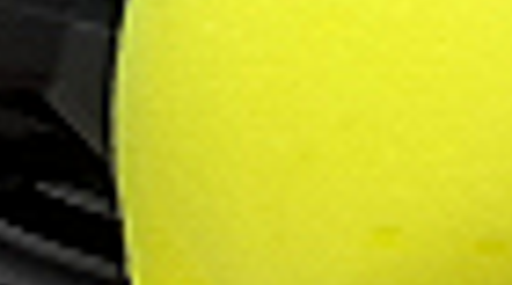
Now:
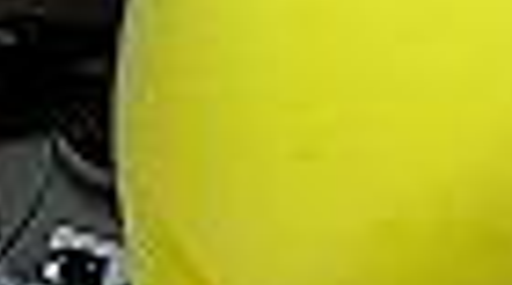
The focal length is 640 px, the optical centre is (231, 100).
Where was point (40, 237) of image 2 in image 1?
out of view
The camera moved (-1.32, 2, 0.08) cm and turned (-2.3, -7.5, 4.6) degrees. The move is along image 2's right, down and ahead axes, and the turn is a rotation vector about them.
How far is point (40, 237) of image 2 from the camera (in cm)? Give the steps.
Same point in image 1: out of view, so can't triangulate
Depth by eye ~ 48.9 cm
